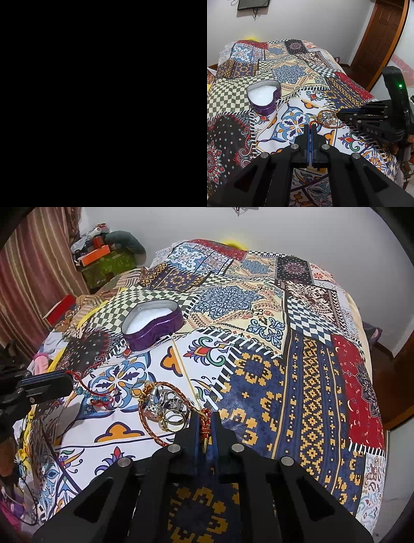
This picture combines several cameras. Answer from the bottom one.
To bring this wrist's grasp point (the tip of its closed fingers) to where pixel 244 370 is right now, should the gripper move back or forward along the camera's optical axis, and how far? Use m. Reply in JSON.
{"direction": "forward", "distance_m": 0.026}

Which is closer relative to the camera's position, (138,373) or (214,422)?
(214,422)

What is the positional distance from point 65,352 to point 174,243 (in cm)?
65.4

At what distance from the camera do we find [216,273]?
0.439 meters

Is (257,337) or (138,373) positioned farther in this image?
(257,337)

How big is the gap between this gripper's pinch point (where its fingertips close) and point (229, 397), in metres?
0.031

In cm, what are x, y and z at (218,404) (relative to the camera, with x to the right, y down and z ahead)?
(1.4, 2.2, 13.1)

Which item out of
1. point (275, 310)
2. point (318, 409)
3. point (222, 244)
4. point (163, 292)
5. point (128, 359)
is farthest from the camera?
point (222, 244)

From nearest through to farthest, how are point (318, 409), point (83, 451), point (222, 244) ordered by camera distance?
point (83, 451) → point (318, 409) → point (222, 244)

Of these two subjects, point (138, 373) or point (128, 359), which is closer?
point (138, 373)

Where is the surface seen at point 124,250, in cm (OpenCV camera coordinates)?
(-76.9, -126.8, 107.5)

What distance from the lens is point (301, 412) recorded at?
133 millimetres

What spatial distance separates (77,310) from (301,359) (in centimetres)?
107.9

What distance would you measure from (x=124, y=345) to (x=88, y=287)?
1775mm

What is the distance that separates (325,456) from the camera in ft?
0.320

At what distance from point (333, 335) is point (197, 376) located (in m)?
0.259

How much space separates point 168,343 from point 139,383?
0.202ft

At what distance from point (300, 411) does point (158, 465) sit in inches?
5.39

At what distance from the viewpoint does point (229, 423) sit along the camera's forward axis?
120 mm

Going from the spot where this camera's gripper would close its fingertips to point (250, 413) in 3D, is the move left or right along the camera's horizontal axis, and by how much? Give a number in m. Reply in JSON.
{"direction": "right", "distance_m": 0.039}

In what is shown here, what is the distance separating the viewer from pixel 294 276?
1.404 ft

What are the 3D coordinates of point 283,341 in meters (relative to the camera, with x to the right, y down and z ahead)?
(0.110, -0.050, 0.193)

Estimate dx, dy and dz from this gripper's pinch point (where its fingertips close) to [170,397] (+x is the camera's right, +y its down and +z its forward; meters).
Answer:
(-0.028, -0.020, 0.007)

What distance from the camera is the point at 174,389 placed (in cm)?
14.1

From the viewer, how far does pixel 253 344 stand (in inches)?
7.06

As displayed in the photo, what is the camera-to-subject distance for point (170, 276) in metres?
0.417

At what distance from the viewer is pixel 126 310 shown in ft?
0.995
